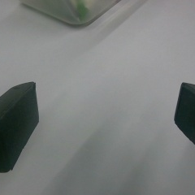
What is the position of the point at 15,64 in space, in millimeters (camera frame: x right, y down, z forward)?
(-86, -35, 183)

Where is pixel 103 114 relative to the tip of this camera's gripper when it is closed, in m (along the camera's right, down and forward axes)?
(-0.003, 0.012, 0.032)

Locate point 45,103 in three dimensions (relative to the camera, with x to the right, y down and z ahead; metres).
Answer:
(-0.045, 0.005, 0.153)

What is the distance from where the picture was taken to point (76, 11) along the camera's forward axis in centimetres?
19.2

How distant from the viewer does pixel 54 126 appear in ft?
0.459

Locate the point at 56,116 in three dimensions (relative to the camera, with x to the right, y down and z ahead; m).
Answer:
(-0.034, 0.016, 0.145)

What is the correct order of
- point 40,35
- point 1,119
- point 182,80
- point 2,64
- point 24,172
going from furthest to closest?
point 40,35 → point 2,64 → point 182,80 → point 24,172 → point 1,119

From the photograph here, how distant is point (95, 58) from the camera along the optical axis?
183 millimetres

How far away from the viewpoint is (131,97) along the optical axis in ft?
0.501

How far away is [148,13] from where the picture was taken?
8.94 inches

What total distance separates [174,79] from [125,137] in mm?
75

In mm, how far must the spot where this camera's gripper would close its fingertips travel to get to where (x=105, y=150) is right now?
40

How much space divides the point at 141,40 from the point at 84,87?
0.087 metres

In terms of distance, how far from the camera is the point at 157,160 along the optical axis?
12.2cm

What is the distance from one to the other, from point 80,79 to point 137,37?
0.086 meters

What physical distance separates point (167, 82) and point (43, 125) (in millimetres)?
115

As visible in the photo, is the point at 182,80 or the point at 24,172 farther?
the point at 182,80

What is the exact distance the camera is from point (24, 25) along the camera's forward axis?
22.5cm

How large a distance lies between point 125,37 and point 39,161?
0.507 ft

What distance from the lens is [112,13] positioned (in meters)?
0.230

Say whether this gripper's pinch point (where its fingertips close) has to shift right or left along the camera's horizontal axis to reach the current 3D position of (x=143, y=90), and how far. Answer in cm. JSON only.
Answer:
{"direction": "right", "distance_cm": 3.2}

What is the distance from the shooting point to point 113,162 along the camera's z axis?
12.2 cm

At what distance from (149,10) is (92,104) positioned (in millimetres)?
162

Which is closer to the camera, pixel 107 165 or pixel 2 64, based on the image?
pixel 107 165

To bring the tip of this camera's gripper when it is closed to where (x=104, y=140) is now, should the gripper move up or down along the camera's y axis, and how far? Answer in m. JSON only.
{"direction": "down", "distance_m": 0.030}

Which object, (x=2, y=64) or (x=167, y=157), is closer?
(x=167, y=157)

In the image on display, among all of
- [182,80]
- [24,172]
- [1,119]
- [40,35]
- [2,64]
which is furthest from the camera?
[40,35]
